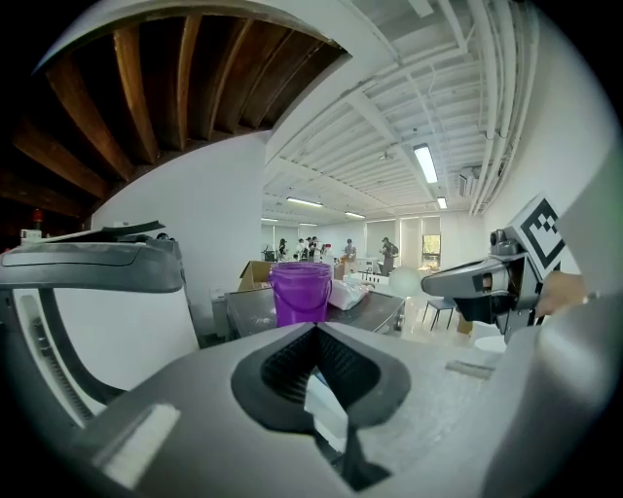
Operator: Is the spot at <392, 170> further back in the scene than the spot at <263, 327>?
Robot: yes
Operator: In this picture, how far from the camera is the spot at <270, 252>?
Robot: 510.7 cm
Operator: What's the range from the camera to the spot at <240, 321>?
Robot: 36.6 cm
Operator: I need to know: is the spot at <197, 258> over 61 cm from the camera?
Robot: yes
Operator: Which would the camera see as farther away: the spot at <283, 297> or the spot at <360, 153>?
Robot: the spot at <360, 153>
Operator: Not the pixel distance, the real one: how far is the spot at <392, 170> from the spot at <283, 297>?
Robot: 316.8 cm
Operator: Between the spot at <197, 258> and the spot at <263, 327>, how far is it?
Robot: 129.8 cm
